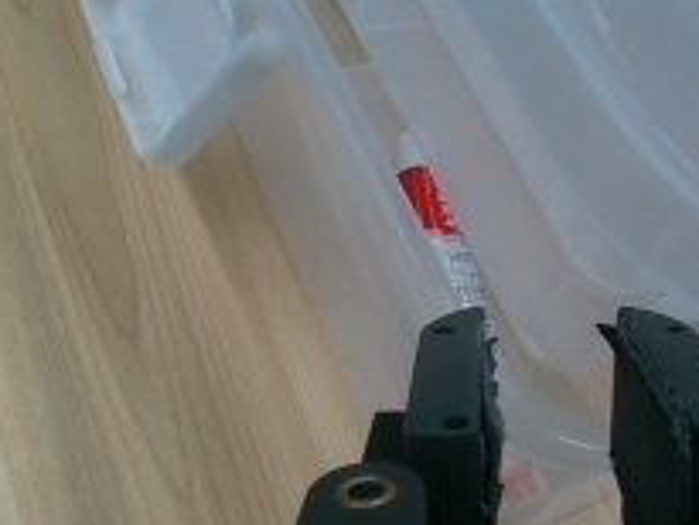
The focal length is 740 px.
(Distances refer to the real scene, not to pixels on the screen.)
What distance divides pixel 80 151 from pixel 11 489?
0.115 metres

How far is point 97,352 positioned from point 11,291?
1.27 inches

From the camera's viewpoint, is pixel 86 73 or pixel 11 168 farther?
pixel 86 73

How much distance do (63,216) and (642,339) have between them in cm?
21.0

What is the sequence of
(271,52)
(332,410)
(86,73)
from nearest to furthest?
(271,52)
(332,410)
(86,73)

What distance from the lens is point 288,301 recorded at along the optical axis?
0.812 feet

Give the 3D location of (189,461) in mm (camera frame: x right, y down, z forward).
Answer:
(-44, 56, 216)

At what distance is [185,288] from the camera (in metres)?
0.247

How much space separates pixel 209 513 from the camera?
20.8cm

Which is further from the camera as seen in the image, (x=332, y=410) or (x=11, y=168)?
(x=11, y=168)

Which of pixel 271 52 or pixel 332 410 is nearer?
pixel 271 52

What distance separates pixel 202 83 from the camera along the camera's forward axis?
0.626 ft

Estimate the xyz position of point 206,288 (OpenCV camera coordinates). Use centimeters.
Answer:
(-4.4, 0.9, 24.7)

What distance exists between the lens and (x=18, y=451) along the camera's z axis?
214 mm

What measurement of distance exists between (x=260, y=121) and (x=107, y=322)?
0.091 m

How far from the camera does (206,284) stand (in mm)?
248

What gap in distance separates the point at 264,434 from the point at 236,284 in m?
0.052

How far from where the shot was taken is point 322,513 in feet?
0.218

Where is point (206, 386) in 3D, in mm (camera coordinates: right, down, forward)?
(-41, 37, 229)

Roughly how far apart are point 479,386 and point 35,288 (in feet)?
0.621

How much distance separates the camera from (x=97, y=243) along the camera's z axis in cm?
25.2

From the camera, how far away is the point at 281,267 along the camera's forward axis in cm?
25.4

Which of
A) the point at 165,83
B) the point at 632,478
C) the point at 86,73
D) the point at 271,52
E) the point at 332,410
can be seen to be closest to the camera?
the point at 632,478
